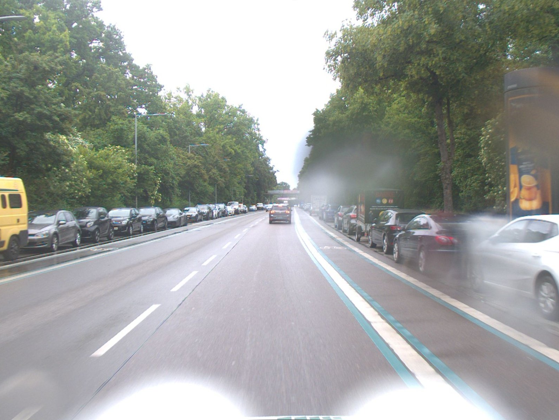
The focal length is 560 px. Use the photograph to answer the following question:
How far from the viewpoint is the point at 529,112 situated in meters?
14.8

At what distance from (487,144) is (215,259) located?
18312 millimetres

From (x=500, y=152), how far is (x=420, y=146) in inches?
921

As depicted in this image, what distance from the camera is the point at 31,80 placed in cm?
2666

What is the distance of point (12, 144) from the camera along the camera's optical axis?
86.2 ft

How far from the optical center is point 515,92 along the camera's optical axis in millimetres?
15105

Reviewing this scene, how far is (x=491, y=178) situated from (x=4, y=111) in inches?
977

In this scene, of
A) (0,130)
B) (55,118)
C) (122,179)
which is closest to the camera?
(0,130)

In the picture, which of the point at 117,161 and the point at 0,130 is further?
the point at 117,161

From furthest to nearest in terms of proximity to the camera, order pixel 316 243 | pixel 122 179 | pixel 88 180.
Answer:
pixel 122 179 > pixel 88 180 > pixel 316 243

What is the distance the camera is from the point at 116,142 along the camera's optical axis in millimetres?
46794

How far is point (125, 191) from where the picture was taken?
128 feet

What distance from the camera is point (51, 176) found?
28.6 m

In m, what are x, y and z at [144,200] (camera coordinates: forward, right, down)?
(48.86, -11.64, -0.78)

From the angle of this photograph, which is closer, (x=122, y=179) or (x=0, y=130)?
(x=0, y=130)

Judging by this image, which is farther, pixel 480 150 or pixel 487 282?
pixel 480 150

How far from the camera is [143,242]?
2447 cm

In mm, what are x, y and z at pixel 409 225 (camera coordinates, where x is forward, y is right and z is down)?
(15348, 3563, 392)

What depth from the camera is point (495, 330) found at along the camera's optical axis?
277 inches

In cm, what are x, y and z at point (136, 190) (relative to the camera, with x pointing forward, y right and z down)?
(4382, -1103, -145)

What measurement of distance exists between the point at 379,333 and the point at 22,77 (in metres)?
24.4

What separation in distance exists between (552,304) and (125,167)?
33.7 metres

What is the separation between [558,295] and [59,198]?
29928mm
